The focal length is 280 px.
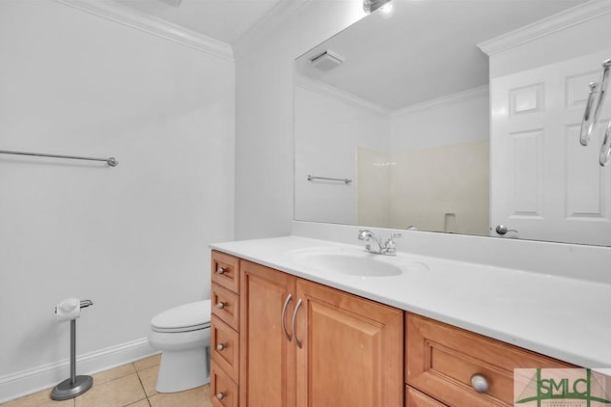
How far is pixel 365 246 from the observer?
1302mm

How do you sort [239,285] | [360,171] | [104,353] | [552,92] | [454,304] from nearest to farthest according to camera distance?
[454,304] < [552,92] < [239,285] < [360,171] < [104,353]

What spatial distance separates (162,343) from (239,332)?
0.61m

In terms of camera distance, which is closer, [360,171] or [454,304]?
[454,304]

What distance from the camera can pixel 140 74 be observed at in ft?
6.34

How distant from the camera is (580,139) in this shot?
0.80 metres

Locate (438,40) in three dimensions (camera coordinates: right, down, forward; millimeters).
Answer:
(553, -680, 1162)

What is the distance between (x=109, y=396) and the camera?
4.98ft

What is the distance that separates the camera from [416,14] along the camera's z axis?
1224 millimetres

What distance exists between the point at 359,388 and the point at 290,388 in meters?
0.31

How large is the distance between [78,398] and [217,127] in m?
1.93

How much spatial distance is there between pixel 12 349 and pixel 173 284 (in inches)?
33.7

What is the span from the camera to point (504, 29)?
3.17 feet

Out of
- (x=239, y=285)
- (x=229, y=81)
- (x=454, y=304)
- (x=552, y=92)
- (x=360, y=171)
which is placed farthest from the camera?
(x=229, y=81)

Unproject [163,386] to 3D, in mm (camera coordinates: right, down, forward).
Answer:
(-799, 1030, 1557)

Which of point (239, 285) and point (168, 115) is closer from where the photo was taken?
point (239, 285)

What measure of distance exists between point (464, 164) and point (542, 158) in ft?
0.79

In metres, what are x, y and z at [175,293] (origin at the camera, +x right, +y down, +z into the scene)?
(-0.97, 0.67, 2.07)

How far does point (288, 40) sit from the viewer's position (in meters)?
1.85

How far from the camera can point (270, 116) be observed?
6.54ft

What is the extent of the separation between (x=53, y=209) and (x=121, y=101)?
2.61 feet

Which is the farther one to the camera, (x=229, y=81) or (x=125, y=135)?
(x=229, y=81)

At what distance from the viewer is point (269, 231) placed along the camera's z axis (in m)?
1.99
